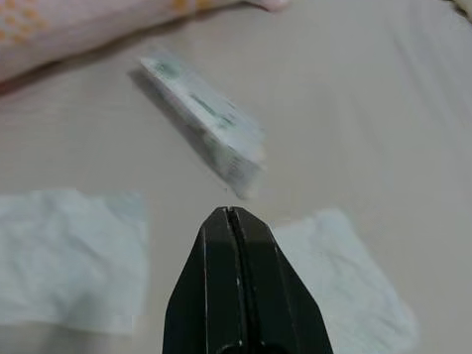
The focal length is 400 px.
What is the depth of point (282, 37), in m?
0.45
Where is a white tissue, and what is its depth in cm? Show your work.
Location: (58, 257)
Endpoints: (9, 323), (15, 196)
Size in the image = √((15 − 9)² + (323 − 196)²) = 127 px
Physical size ≈ 8.4 cm
Depth = focal length × physical size / size in the image = 400 × 8.4 / 127 = 26.5 cm
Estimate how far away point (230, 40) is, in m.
0.42
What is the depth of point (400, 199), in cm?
33.0
